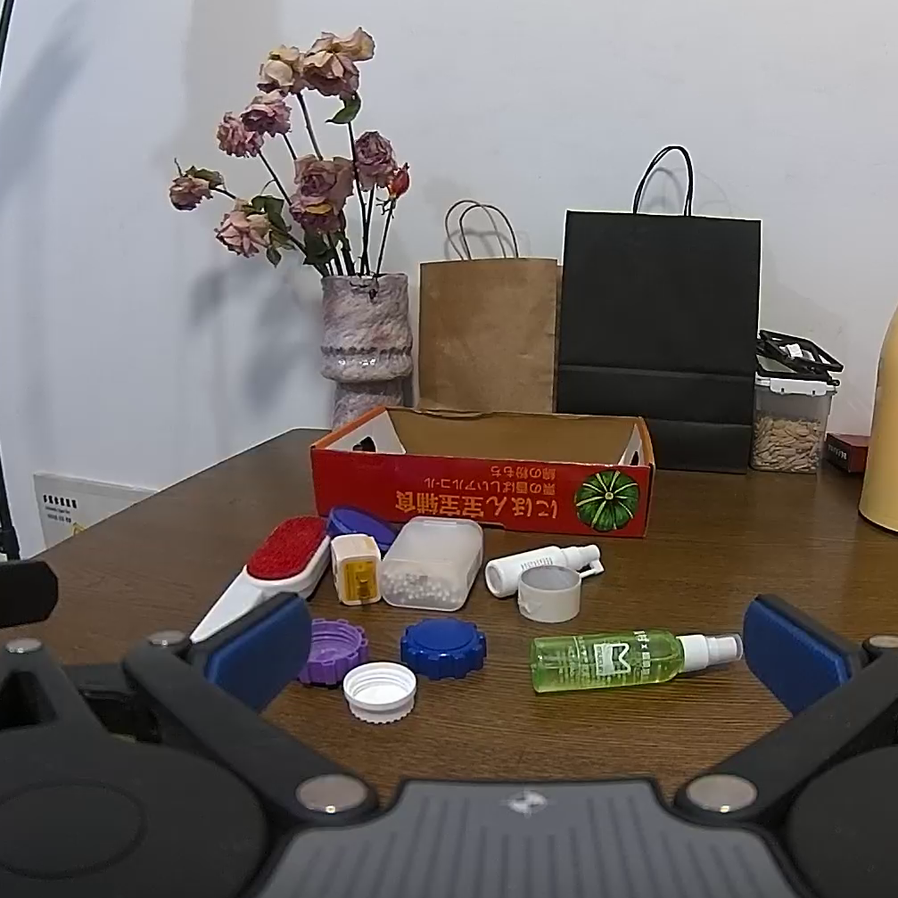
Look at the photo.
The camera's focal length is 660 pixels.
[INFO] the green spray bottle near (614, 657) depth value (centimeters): 37.1
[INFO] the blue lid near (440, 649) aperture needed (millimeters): 53
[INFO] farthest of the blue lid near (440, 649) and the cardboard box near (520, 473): cardboard box
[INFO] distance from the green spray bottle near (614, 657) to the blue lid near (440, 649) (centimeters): 10.6
